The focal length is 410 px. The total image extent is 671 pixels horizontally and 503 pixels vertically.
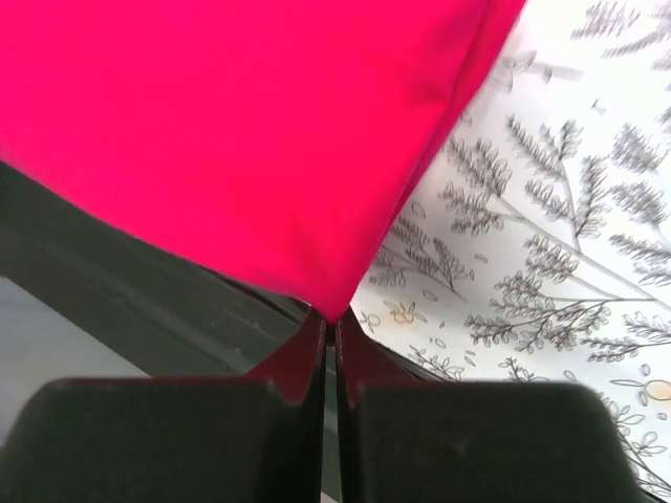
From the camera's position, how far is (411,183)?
151 mm

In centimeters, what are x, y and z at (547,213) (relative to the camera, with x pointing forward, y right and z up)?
(13.6, 7.0, 1.4)

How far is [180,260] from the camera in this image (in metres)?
0.229

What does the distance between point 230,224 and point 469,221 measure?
0.279 ft

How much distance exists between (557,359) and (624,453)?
142mm

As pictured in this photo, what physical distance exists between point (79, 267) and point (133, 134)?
0.174m

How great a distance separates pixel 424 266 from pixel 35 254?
28.9cm

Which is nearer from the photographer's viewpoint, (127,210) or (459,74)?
(459,74)

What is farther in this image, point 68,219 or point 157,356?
point 157,356

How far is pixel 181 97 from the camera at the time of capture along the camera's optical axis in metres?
0.139

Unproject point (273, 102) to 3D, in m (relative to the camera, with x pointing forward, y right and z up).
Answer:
(0.129, -0.020, 0.048)

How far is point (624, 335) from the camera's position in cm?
14.2

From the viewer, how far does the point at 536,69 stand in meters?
0.121

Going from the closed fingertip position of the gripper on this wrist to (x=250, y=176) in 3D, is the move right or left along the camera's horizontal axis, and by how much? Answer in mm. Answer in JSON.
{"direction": "left", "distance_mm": 27}

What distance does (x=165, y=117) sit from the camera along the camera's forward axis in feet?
0.467

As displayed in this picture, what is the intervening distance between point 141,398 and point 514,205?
0.441 feet

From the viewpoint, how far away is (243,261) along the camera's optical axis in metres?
0.142

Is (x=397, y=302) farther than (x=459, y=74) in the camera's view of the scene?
Yes

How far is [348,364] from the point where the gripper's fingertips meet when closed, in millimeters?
62

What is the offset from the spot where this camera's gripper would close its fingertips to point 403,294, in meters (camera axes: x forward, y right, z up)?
(0.025, 0.030, 0.003)

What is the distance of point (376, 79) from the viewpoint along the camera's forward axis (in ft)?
0.399

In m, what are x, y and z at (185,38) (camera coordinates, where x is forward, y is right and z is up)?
(0.134, -0.049, 0.071)

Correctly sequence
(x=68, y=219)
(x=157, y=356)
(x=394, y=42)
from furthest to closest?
(x=157, y=356)
(x=68, y=219)
(x=394, y=42)

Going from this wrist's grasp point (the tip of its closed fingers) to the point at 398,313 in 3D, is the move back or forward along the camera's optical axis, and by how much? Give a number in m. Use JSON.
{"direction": "forward", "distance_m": 0.030}

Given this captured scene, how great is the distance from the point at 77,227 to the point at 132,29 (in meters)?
0.165

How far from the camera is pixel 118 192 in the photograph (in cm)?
15.5

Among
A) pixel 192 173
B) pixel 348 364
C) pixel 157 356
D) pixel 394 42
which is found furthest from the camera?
pixel 157 356
